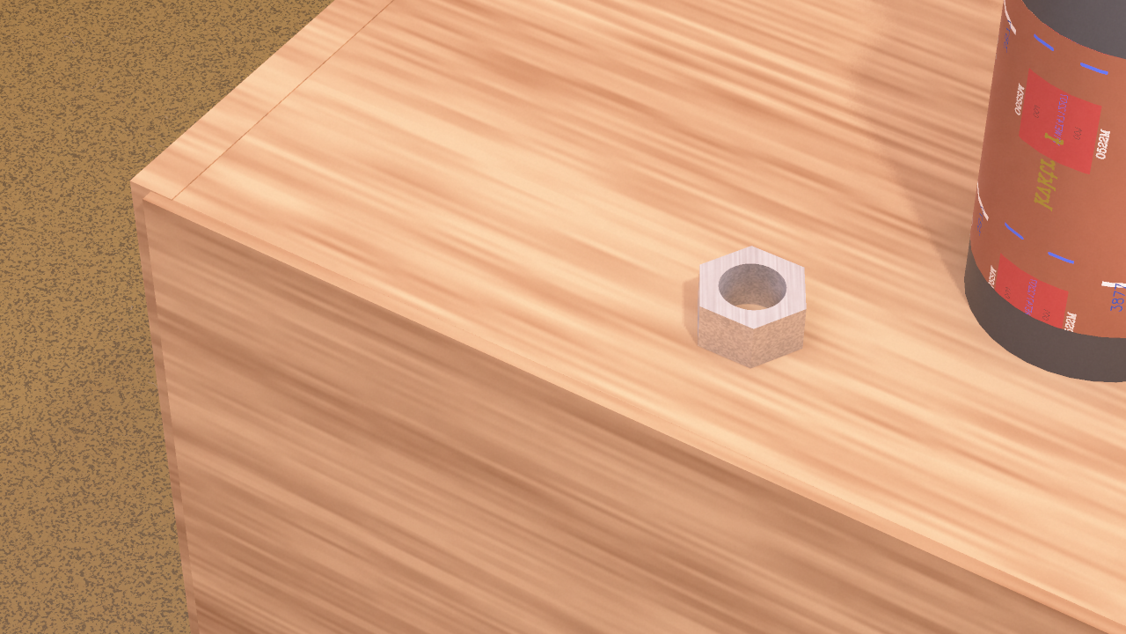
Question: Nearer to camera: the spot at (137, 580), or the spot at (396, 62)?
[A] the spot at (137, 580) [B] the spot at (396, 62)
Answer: B

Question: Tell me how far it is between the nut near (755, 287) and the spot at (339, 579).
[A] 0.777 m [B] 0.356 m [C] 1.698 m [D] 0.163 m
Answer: D

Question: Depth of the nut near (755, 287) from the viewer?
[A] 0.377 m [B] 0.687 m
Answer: B

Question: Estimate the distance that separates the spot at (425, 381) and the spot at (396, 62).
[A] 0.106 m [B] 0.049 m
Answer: A

